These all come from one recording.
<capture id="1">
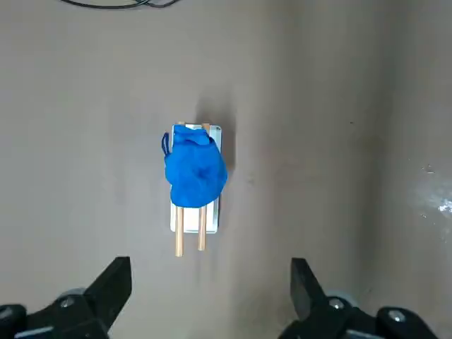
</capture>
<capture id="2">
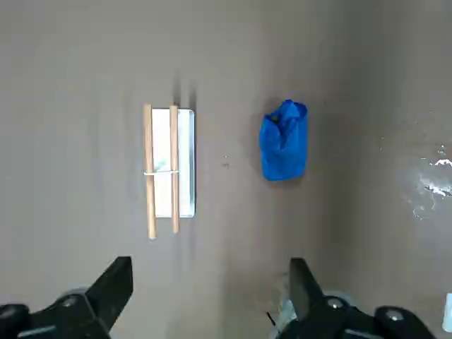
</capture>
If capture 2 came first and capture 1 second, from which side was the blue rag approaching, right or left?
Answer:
Right
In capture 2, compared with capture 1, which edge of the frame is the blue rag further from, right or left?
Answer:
Left
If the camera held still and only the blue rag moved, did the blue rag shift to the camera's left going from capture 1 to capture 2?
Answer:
No
